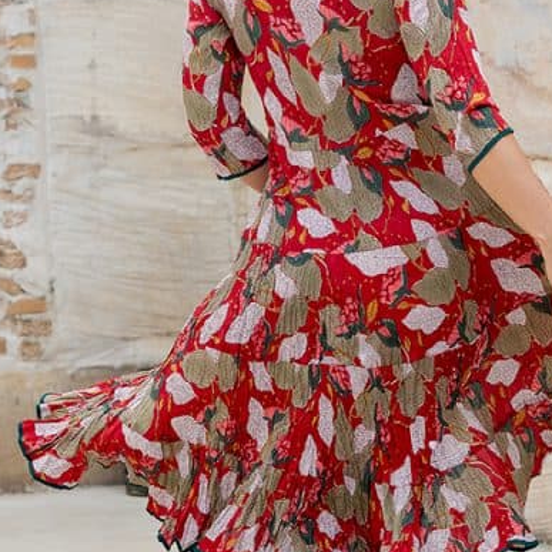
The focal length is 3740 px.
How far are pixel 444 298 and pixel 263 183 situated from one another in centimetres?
52

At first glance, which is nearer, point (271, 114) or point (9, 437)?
point (271, 114)

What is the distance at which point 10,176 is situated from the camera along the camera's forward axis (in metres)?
9.47

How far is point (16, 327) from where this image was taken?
9.51m

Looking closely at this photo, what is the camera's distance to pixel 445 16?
5218 mm

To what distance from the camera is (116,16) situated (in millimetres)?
9564

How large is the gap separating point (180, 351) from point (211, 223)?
4115 mm

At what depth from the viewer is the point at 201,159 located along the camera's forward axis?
32.0ft

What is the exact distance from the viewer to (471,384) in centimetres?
559

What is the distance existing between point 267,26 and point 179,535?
80cm

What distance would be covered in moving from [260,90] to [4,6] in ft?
12.6

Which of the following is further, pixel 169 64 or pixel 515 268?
pixel 169 64

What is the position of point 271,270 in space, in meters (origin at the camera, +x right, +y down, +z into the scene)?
(-0.01, -0.01, 5.55)

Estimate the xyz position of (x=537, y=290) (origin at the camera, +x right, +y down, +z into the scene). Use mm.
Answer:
(389, 21, 5572)

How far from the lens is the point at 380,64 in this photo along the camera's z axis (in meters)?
5.39

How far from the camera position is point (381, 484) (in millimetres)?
5508

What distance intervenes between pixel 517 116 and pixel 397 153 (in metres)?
2.92

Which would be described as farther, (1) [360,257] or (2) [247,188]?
(2) [247,188]

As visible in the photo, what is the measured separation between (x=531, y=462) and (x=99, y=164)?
4.04 metres

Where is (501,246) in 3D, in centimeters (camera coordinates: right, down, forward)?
(33, -4, 554)

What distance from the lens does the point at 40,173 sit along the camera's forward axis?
9.51 metres
